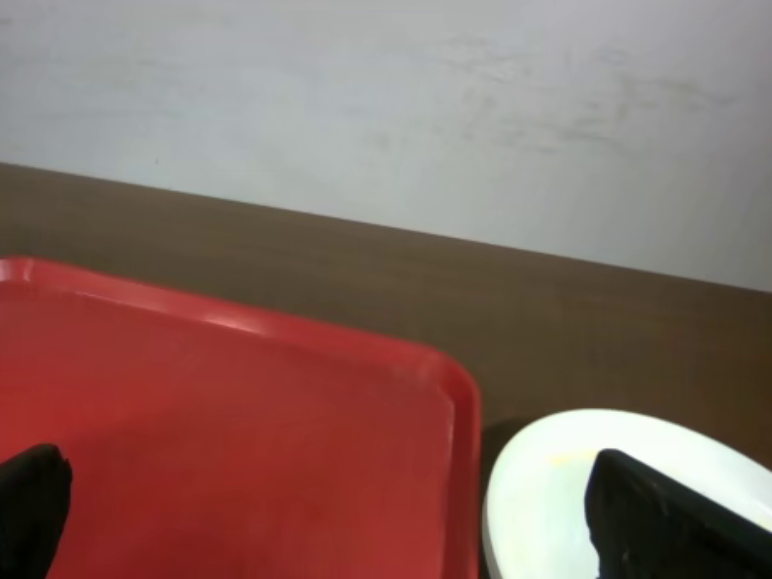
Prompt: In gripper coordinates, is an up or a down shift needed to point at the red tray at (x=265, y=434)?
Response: Down.

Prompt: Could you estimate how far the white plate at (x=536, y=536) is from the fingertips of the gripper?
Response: 0.224 m.

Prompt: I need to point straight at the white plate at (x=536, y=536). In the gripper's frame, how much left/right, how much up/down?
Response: 0.104 m to the right; 0.158 m down.

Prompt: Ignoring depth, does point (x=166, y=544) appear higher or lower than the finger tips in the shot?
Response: Lower.

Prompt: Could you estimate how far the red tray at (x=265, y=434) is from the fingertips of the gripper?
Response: 0.241 m.

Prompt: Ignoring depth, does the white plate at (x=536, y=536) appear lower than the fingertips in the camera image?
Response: Yes.

